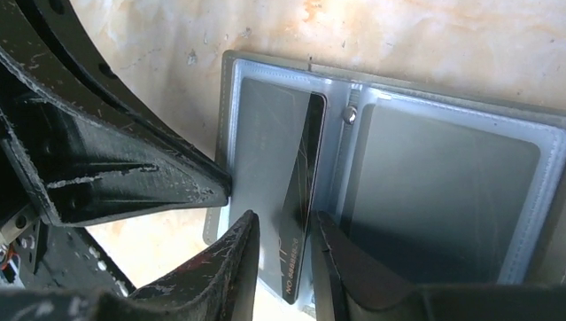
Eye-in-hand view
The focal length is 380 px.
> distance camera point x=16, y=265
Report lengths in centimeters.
I'd estimate 43 centimeters.
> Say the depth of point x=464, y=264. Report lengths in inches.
Estimated at 5 inches.
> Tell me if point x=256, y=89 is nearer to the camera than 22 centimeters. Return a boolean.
True
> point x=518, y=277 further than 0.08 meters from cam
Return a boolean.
True
